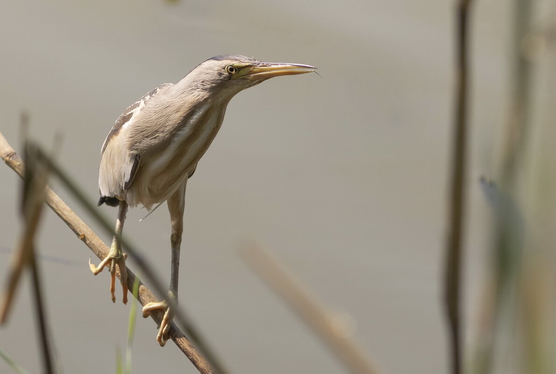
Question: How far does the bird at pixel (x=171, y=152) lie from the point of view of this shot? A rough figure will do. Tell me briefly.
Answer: Approximately 775 mm.

